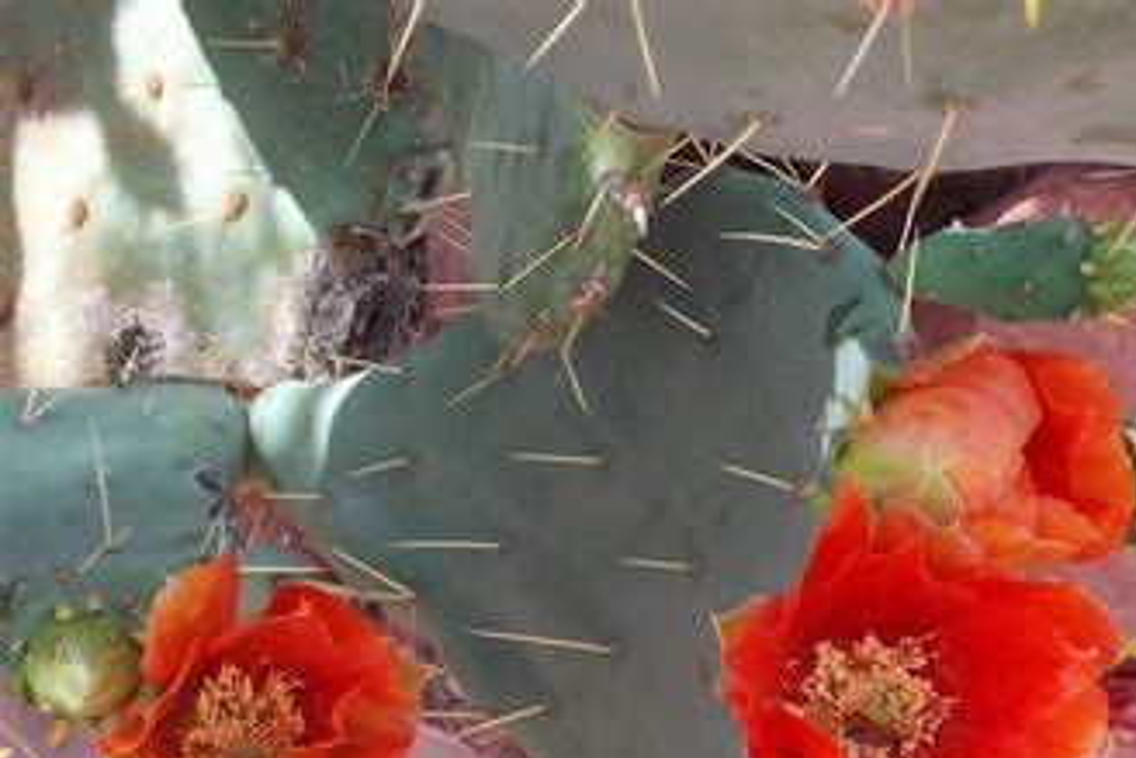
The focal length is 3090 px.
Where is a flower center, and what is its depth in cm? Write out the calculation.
Location: (874, 700)
Edge pixels: (815, 662), (933, 738)
Apparent size = √((933 − 815)² + (738 − 662)²) = 140 px
Actual size ≈ 2.5 cm
Depth = focal length × actual size / apparent size = 3090 × 2.5 / 140 = 55.2 cm
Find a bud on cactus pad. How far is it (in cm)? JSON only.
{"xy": [1037, 268], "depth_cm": 65.2}
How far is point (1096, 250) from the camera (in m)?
0.646
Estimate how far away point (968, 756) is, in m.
0.542
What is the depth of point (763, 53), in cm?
57.1
